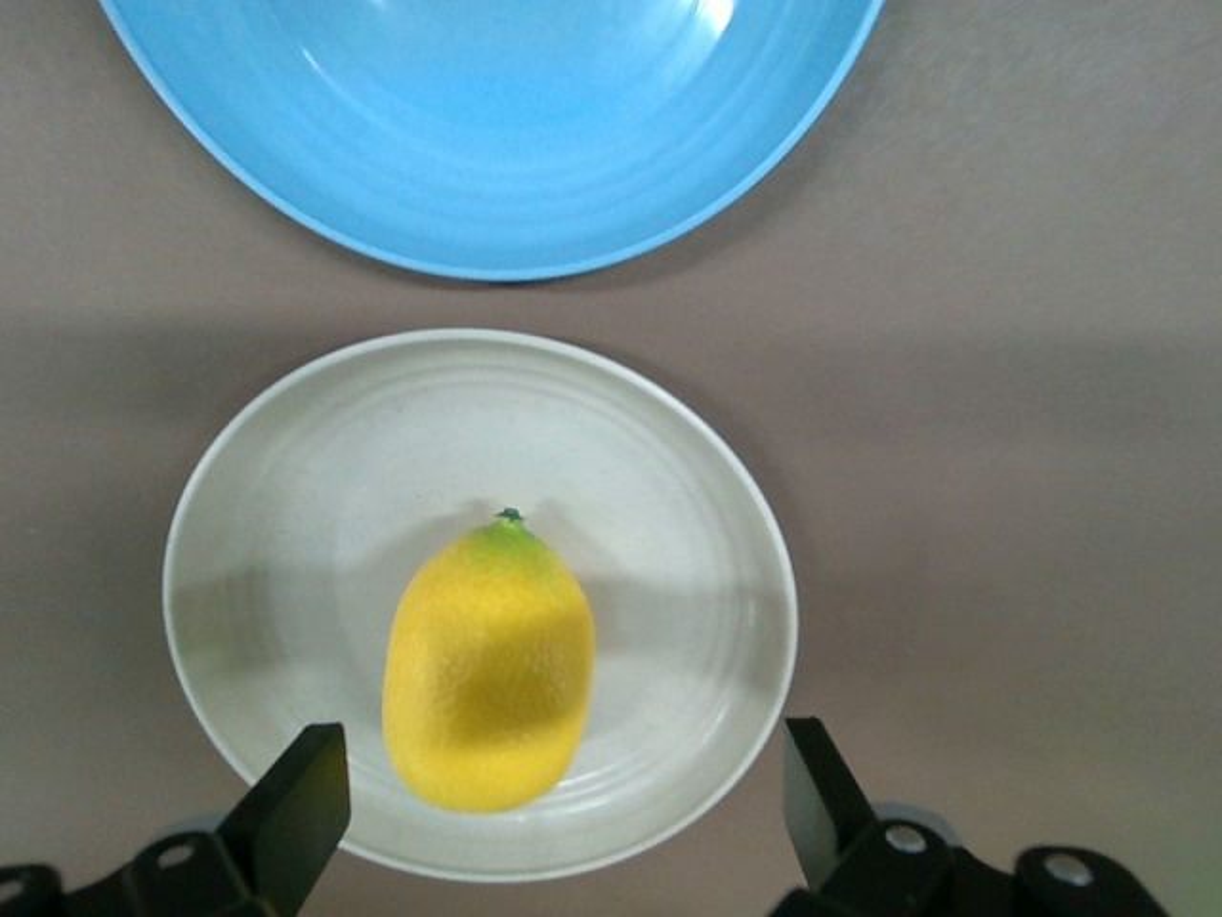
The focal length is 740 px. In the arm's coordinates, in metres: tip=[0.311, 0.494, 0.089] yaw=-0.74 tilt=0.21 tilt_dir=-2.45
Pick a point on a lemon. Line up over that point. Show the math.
Lemon: pixel (489, 658)
Going straight down, the gripper lands at: (579, 629)
Error right in the image ≈ -0.022 m
Error up in the image ≈ 0.002 m
Image right, in the arm's axes = (cos(yaw), sin(yaw)) = (cos(-0.74), sin(-0.74)) = (0.738, -0.674)
Image up, in the arm's axes = (-sin(yaw), cos(yaw)) = (0.674, 0.738)
Move = error right × image right + error up × image up = -0.022 × (0.738, -0.674) + 0.002 × (0.674, 0.738) = (-0.015, 0.016) m
New position = tip + move = (0.311, 0.494) + (-0.015, 0.016) = (0.296, 0.510) m
Length of the move = √((-0.015)² + 0.016²) = 0.022 m
Already lined up (within 0.02 m)? 0.022 ≥ 0.02, so no
